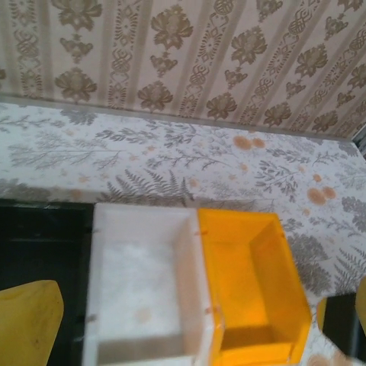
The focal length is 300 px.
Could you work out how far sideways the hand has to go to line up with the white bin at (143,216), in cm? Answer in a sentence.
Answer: The lateral offset of the white bin at (143,216) from the gripper fingertips is 7.2 centimetres to the left.
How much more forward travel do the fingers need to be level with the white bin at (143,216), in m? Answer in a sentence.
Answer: The forward distance from the fingertips along the approach axis to the white bin at (143,216) is 0.227 metres.
